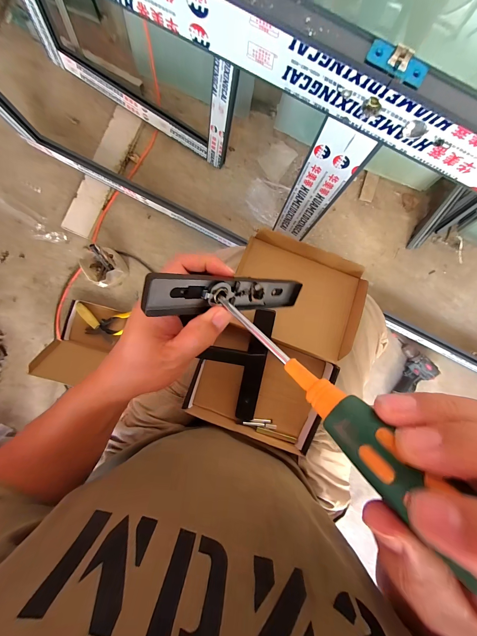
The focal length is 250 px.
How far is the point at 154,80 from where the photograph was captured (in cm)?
89.2

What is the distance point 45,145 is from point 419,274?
1.381m

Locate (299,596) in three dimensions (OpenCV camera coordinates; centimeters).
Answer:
(5.4, 24.3, 22.1)

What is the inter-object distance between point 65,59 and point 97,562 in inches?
52.29

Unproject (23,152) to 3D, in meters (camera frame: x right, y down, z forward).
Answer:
(-0.751, -0.576, 0.886)

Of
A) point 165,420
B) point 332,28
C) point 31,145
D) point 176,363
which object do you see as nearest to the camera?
point 176,363

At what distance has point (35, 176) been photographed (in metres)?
0.890

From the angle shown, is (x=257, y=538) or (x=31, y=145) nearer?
(x=257, y=538)

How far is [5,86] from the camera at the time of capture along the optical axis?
36.06 inches

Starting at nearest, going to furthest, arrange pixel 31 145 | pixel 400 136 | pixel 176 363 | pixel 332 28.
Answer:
1. pixel 176 363
2. pixel 332 28
3. pixel 400 136
4. pixel 31 145

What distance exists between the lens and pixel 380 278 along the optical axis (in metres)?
0.959

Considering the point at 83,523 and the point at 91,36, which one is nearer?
the point at 83,523

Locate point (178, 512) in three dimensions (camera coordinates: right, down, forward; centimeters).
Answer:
(-5.9, 19.4, 25.3)

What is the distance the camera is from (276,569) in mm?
238

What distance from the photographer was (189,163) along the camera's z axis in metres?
0.924

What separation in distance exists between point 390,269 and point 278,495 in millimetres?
925

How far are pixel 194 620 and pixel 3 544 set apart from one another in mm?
158

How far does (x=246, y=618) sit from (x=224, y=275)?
270 mm

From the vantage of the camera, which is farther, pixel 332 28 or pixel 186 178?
pixel 186 178

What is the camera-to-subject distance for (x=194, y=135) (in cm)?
86.9

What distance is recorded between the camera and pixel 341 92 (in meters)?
0.266

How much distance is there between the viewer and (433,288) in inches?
38.02

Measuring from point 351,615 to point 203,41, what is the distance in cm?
58.6
